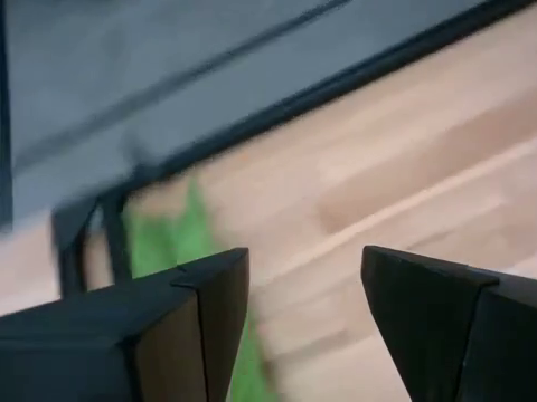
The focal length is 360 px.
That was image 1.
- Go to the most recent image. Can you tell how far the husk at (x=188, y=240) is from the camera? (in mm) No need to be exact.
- approx. 352 millimetres
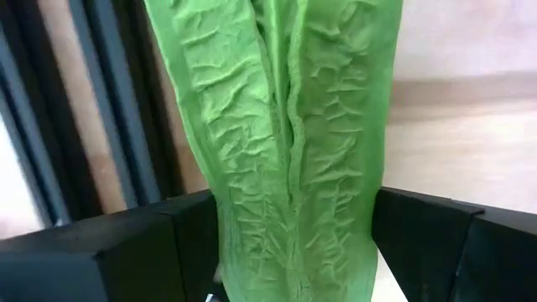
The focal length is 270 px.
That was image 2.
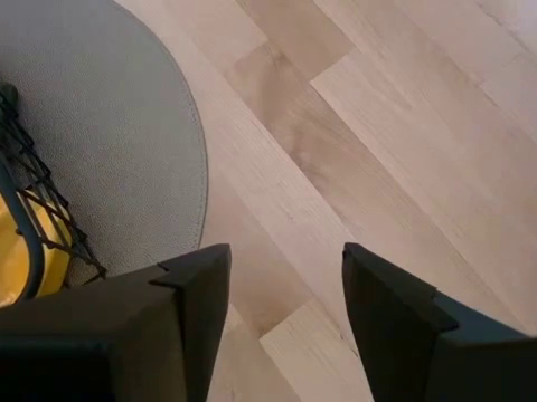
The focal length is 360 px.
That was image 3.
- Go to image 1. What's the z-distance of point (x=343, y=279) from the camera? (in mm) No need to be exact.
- approx. 319 millimetres
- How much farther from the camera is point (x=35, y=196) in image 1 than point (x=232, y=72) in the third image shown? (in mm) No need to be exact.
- 1114 millimetres
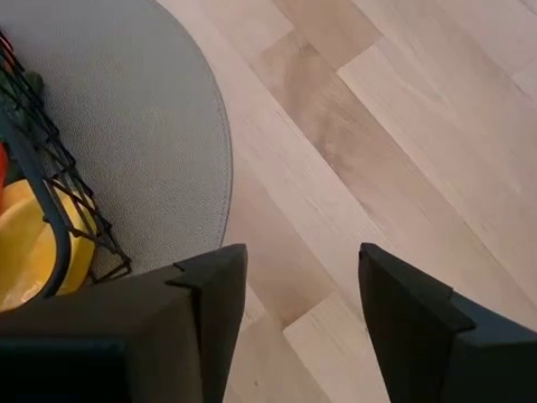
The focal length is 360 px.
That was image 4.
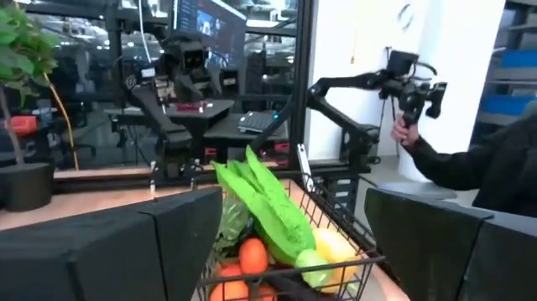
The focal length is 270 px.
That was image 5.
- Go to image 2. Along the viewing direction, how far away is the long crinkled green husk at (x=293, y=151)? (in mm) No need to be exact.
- approx. 76 millimetres
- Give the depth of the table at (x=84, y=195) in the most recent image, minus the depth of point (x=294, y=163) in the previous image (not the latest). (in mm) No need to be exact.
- 455 millimetres
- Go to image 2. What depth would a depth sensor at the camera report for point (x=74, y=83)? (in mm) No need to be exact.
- approx. 114 millimetres
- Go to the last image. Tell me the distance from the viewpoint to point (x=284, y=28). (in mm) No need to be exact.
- approx. 2817 millimetres
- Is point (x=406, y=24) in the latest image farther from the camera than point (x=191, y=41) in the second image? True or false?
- true
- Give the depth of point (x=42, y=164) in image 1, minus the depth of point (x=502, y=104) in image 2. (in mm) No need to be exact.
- 1366 millimetres
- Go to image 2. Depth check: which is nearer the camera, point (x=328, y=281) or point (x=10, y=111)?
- point (x=328, y=281)
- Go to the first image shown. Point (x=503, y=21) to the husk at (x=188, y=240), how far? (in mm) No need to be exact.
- approx. 428 millimetres
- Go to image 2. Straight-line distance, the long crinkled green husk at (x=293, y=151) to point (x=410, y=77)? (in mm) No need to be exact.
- approx. 57 millimetres
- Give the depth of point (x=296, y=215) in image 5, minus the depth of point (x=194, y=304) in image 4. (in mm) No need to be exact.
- 280 millimetres
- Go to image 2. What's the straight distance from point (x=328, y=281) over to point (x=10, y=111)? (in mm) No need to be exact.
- approx. 145 millimetres
